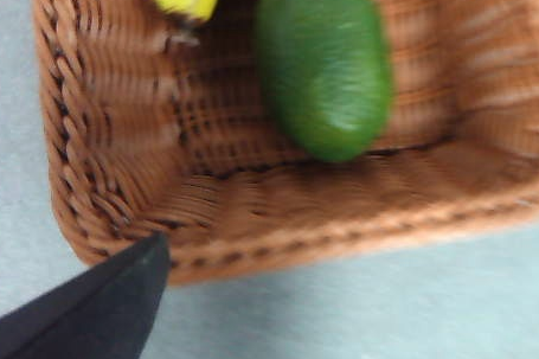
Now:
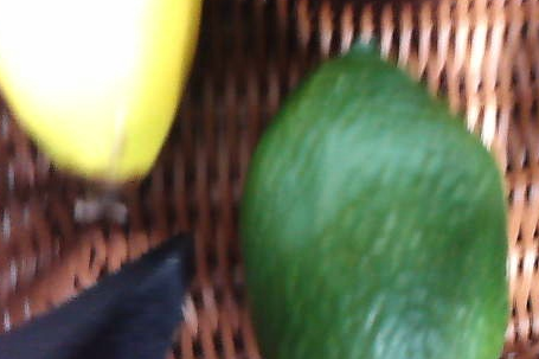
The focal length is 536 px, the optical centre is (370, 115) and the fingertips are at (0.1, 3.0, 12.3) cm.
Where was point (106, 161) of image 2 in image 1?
[189, 4]
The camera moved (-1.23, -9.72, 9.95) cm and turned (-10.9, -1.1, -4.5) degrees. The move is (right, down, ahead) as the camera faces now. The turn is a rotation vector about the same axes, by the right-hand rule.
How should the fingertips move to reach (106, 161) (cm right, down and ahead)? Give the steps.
Match in image 1: (189, 4)
Lens distortion: small
With the camera's turn undone = (189, 4) rotated by (10.9, 1.1, 4.5) degrees = (203, -122)
Parallax in y = -122 - 161 = -283 px
Pixels from centre = -122 - 115 = -237 px
Depth = (focal length * move down - pixels from centre * move ahead) / parallax = (536 * (-9.72) - (-237) * 9.95) / (-283) = (-5209.92 - (-2358.15)) / (-283) = -2851.77 / (-283) = 10.1 cm
Right of the camera = (x - centre x) * depth / focal length = (106 - 370) * 10.1 / 536 = -5.0 cm
Down from the camera = (y - centre y) * depth / focal length = (161 - 115) * 10.1 / 536 = 0.9 cm
From the fingertips = (right, down, depth) - fingertips = (-5.0, 0.9, 10.1) - (0.1, 3.0, 12.3) = (-5.1, -2.1, -2.2) cm
If I closed now, would that point be between the fingertips? no
